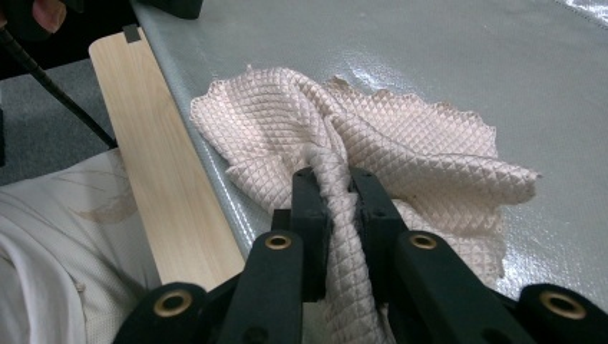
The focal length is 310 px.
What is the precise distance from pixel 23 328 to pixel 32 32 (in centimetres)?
24.2

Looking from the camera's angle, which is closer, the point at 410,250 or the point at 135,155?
the point at 410,250

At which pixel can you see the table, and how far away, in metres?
(154, 178), 0.344 metres

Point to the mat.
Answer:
(466, 49)

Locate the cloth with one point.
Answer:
(402, 135)

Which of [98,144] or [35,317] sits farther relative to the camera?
[98,144]

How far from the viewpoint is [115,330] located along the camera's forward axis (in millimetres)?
311

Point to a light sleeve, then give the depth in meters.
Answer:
(58,273), 0.313 meters

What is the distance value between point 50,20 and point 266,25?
14.5 centimetres

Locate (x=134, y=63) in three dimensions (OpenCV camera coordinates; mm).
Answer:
(-243, -155, 444)

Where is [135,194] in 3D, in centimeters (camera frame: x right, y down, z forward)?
(-18.1, 2.4, 33.4)

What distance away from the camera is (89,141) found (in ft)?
3.723

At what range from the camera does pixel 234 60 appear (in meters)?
0.217

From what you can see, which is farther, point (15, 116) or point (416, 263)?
point (15, 116)

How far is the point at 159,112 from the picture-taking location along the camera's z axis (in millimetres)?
395

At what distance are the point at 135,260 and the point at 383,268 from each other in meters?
0.372

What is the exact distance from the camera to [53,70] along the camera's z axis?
132.5 centimetres

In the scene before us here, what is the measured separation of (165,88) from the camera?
41.8 centimetres

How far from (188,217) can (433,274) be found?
0.977 feet

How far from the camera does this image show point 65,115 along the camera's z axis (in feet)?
3.925

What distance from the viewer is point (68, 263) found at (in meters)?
0.327
